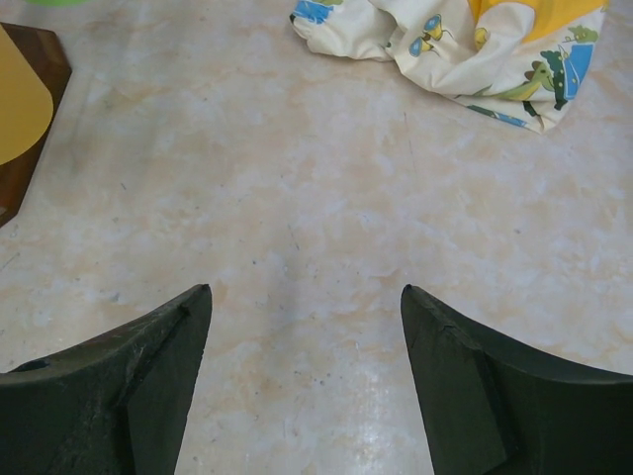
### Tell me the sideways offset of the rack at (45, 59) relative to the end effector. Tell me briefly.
I'd say 242 mm to the left.

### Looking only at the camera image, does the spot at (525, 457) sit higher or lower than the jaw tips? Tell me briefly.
In the camera image, the spot at (525, 457) appears lower than the jaw tips.

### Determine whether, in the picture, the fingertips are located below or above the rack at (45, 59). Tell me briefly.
The fingertips appear below the rack at (45, 59) in the picture.

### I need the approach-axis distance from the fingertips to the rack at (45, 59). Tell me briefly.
I'd say 270 mm.

